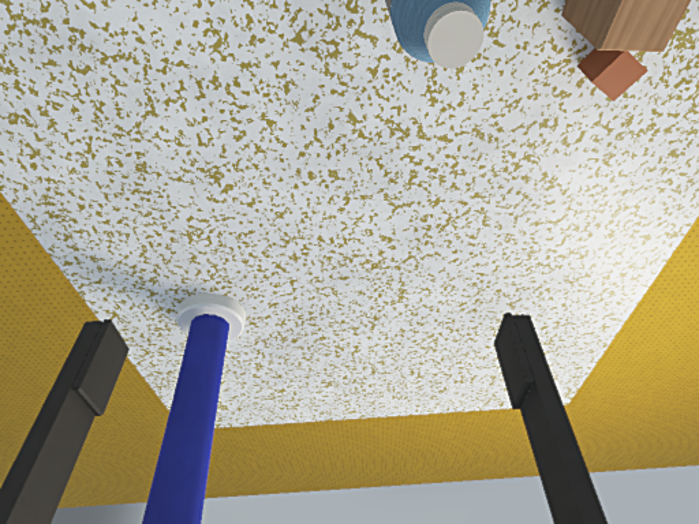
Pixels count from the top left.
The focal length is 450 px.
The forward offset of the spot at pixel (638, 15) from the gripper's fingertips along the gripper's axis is 25.9 cm.
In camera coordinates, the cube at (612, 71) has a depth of 36.5 cm.
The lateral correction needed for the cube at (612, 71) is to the right.
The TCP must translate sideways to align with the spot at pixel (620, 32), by 19.5 cm right.
